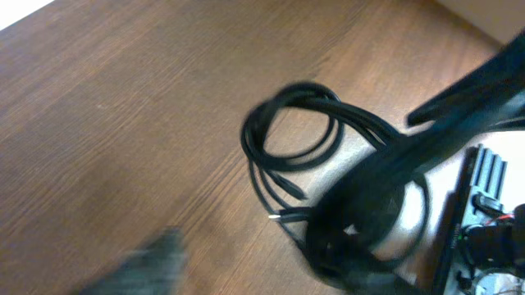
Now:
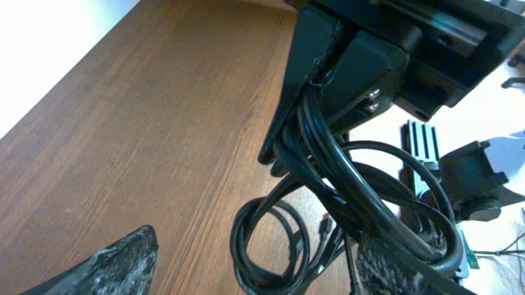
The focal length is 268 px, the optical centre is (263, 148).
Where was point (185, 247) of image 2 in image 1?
[208, 189]
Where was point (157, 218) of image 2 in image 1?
[188, 149]
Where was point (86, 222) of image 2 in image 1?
[114, 126]
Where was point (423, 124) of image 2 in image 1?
[495, 154]
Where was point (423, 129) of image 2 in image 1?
[493, 159]
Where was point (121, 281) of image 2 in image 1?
on the gripper
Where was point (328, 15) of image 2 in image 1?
moved
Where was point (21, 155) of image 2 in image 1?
[66, 30]
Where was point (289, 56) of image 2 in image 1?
moved
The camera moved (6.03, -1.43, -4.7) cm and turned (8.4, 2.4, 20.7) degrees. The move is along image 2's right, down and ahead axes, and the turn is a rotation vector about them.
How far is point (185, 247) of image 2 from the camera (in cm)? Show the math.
Same point in image 1: (208, 189)
Lens distortion: small
With the camera's turn undone = (208, 189) rotated by (-8.4, -2.4, -20.7) degrees = (220, 250)
Parallax in x = 220 - 185 = 35 px
Pixels from centre = 220 - 263 = -43 px
Depth = (focal length * move right - pixels from centre * move ahead) / parallax = (268 * 6.03 - (-43) * (-4.7)) / 35 = (1616.04 - 202.1) / 35 = 1413.94 / 35 = 40.4 cm
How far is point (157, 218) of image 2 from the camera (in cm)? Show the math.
Same point in image 1: (188, 149)
Lens distortion: small
With the camera's turn undone = (188, 149) rotated by (-8.4, -2.4, -20.7) degrees = (187, 218)
Parallax in x = 187 - 157 = 30 px
Pixels from centre = 187 - 263 = -76 px
Depth = (focal length * move right - pixels from centre * move ahead) / parallax = (268 * 6.03 - (-76) * (-4.7)) / 30 = (1616.04 - 357.2) / 30 = 1258.84 / 30 = 42.0 cm
